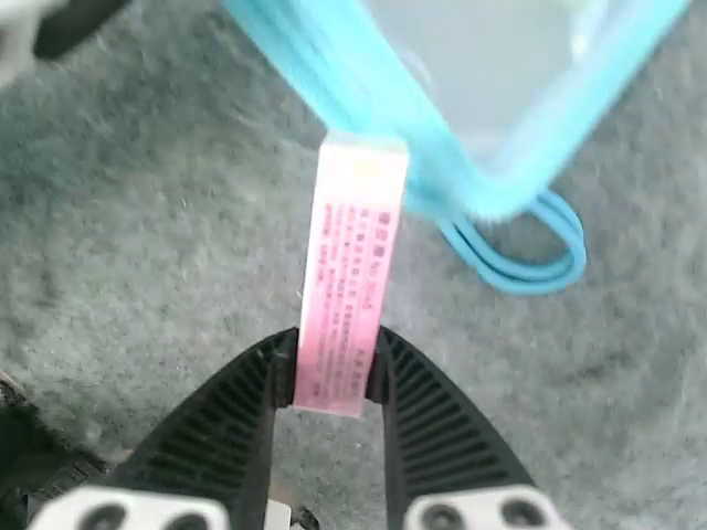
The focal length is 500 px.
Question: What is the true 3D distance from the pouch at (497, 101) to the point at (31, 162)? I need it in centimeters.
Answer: About 19.4 centimeters.

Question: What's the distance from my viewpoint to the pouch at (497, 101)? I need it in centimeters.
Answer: About 20.8 centimeters.

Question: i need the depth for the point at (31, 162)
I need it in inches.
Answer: About 8.1 inches.

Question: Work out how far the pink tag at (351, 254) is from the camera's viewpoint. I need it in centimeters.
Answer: About 11.3 centimeters.

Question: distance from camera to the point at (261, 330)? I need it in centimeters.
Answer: About 23.0 centimeters.

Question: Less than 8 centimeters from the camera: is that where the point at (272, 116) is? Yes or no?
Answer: No.

